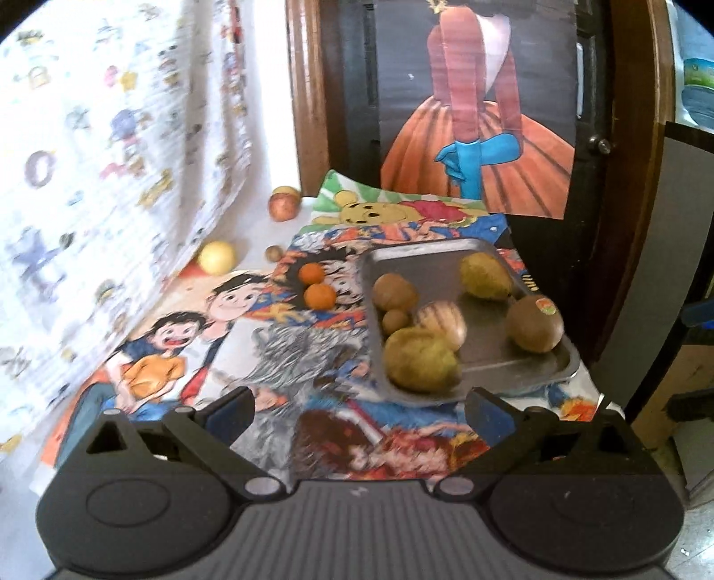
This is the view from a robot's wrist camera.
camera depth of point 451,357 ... 25.6 cm
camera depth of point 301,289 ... 43.3 cm
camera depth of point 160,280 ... 37.0 cm
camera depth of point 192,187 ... 42.0 cm
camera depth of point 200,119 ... 41.1 cm
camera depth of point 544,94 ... 68.5 cm
